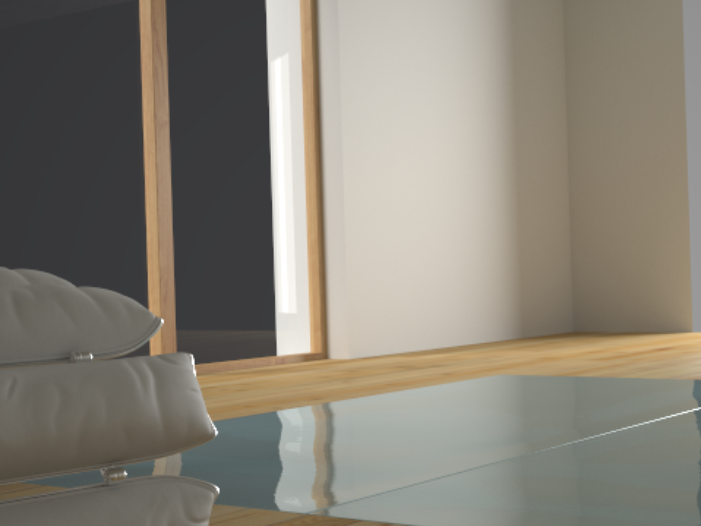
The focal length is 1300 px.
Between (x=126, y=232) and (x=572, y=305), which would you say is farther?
(x=572, y=305)

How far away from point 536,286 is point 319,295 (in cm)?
173

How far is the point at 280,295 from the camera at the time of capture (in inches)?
225

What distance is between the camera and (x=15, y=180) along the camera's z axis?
4.63 metres

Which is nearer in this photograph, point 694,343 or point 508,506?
point 508,506

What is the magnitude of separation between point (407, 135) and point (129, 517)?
4.77 meters

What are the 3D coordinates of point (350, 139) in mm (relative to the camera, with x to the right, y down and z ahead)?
(2, -557, 5892)

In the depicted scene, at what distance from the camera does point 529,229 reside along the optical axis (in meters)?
7.12

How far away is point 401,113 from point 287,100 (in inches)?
26.5

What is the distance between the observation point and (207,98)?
5387mm

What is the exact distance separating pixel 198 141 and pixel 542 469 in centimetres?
312

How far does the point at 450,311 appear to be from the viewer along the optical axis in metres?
6.49

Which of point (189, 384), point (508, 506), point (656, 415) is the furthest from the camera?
point (656, 415)

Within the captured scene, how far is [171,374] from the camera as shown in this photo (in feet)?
5.46

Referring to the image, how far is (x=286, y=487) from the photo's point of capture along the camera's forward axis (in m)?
2.43

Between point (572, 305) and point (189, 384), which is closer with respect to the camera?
point (189, 384)

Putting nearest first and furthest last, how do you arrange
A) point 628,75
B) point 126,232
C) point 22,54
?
point 22,54 → point 126,232 → point 628,75

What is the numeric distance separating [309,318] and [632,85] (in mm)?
2564

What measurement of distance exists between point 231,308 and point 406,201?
3.85ft

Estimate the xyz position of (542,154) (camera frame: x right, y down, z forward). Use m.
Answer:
(1.08, -0.61, 7.26)

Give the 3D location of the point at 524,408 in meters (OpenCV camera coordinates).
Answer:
(0.49, 0.41, 3.61)

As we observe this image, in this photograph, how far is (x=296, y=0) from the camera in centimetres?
585

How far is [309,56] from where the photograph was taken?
233 inches
